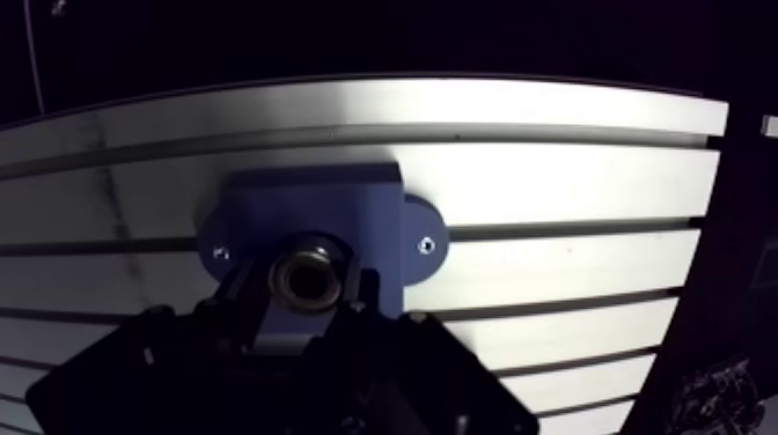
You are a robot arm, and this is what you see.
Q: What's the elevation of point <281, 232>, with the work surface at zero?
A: approximately 25 millimeters
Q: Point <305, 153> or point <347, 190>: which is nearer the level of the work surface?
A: point <305, 153>
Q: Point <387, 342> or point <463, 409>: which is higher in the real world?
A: point <463, 409>
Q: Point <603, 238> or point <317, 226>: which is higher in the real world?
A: point <317, 226>
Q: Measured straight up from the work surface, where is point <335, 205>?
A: approximately 25 millimeters
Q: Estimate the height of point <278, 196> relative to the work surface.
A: approximately 25 millimeters
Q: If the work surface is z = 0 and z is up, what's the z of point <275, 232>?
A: approximately 25 millimeters
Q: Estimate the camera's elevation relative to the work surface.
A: approximately 188 millimeters
